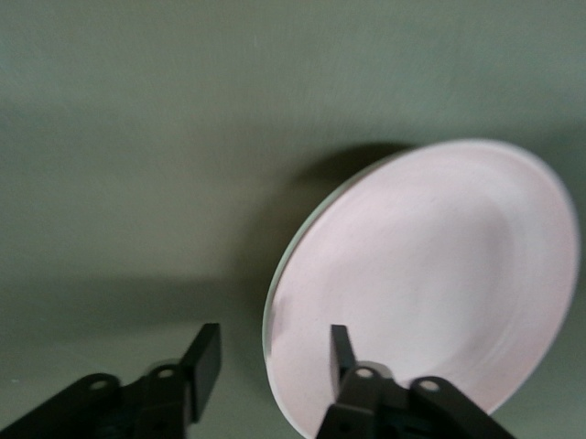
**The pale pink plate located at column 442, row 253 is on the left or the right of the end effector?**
Pretty sure it's right.

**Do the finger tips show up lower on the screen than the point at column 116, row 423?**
No.

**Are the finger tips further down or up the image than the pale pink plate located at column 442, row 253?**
The finger tips are further down in the image.

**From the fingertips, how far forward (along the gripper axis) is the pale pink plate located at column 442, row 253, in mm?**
46 mm.

